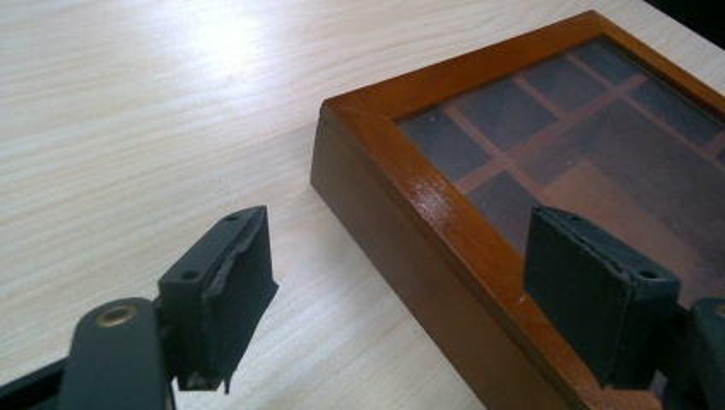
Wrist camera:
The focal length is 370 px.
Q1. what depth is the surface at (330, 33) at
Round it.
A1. 12 inches

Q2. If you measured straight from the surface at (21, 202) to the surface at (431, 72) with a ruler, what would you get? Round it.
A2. 8 inches

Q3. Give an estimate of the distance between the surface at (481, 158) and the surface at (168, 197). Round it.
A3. 6 inches

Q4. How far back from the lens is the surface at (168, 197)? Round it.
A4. 8 inches

